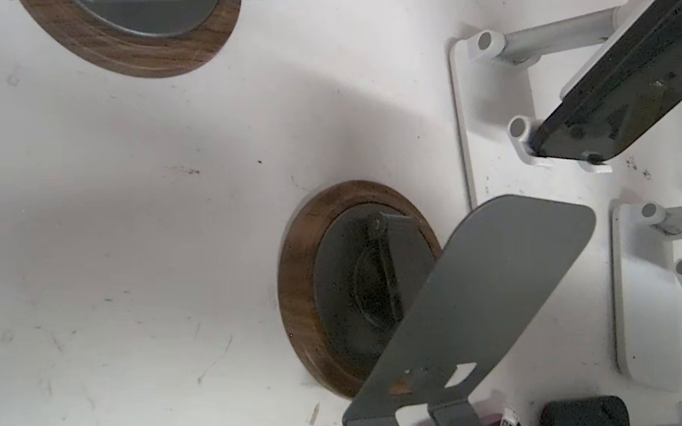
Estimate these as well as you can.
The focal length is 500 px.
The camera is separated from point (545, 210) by 6.3 inches.
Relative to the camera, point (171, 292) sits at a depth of 7.2 inches.
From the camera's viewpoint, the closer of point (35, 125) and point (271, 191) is point (35, 125).
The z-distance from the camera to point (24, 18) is 6.7 inches.
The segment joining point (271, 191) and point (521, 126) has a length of 5.2 inches.
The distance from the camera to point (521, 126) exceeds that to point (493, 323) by 2.8 inches.
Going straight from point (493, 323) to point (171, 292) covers 4.7 inches.
